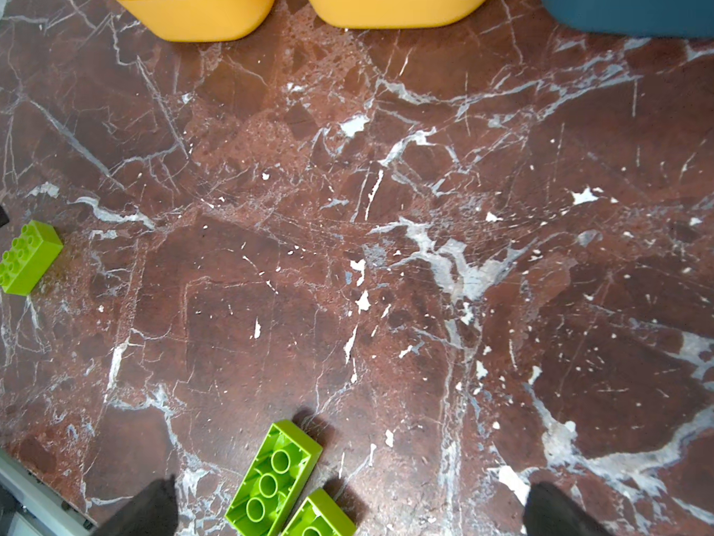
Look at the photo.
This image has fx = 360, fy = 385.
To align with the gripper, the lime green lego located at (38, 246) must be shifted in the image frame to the right.
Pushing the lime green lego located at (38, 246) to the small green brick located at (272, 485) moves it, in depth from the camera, closer
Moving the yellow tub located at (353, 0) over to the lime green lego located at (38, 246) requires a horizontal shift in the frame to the left.
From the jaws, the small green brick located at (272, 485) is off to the left as seen in the photo.
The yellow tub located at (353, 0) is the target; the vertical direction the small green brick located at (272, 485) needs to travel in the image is up.
